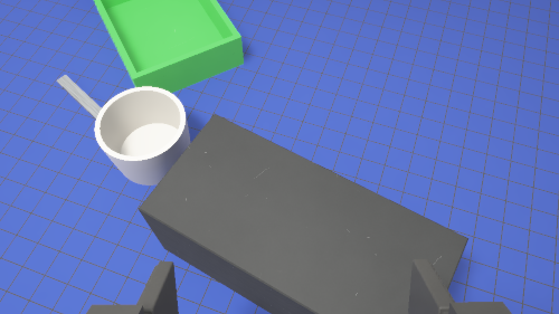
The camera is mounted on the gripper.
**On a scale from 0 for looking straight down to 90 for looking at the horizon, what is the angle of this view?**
31 deg

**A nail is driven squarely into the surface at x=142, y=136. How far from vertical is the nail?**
0 deg

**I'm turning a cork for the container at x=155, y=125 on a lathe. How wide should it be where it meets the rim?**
5.5 cm

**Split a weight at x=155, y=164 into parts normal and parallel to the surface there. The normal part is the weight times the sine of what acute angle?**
3 deg

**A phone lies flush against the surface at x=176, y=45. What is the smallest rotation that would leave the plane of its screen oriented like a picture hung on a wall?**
90 deg

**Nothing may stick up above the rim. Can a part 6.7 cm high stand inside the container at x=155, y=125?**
nope

